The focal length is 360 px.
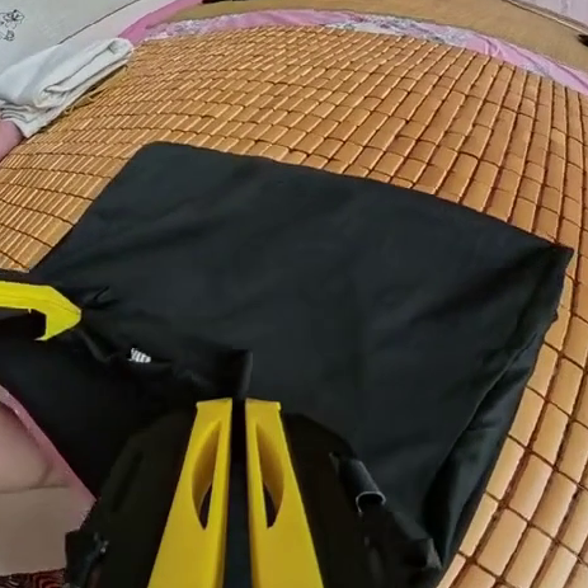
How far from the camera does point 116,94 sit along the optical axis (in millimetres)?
622

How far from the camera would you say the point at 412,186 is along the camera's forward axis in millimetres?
336

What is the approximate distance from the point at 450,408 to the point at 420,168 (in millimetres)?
249

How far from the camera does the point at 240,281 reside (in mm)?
271

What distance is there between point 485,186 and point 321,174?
6.23 inches

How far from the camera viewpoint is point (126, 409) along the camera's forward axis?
0.221m

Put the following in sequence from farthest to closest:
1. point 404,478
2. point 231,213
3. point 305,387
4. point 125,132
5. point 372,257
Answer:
point 125,132, point 231,213, point 372,257, point 305,387, point 404,478

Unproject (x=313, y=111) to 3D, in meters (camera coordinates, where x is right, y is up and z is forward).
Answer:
(0.029, 0.231, 0.439)

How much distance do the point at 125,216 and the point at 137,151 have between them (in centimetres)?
11.3

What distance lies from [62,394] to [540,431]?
34.8cm

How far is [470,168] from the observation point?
13.55 inches

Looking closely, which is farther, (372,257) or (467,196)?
(467,196)

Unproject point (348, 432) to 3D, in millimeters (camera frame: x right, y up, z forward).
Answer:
(32, -75, 189)

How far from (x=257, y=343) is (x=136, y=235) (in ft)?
0.581

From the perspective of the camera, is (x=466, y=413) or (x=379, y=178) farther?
(x=379, y=178)

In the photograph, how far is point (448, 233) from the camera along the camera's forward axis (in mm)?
260

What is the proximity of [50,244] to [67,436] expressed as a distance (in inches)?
9.93

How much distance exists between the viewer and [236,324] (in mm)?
248

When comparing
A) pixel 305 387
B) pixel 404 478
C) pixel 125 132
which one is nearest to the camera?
pixel 404 478

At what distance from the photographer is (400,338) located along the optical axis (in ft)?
0.728

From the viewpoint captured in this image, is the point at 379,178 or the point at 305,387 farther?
the point at 379,178

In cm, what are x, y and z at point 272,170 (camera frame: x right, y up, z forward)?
(-1.7, 11.6, 33.5)

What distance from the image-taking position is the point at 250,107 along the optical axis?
0.467 meters
